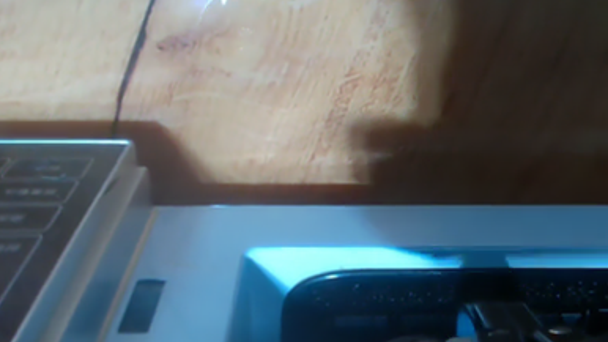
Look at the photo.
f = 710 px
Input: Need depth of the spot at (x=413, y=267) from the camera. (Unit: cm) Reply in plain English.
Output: Estimated at 27.3 centimetres.
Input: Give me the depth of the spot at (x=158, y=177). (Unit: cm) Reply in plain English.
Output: It's roughly 32.4 centimetres from the lens.
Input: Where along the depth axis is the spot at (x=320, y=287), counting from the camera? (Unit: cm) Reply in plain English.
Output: 27.6 centimetres.
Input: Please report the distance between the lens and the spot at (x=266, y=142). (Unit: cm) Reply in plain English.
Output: About 31.5 centimetres from the camera.
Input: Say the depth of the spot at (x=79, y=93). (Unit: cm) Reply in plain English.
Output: 30.6 centimetres, roughly.
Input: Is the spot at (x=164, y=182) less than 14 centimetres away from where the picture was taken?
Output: No
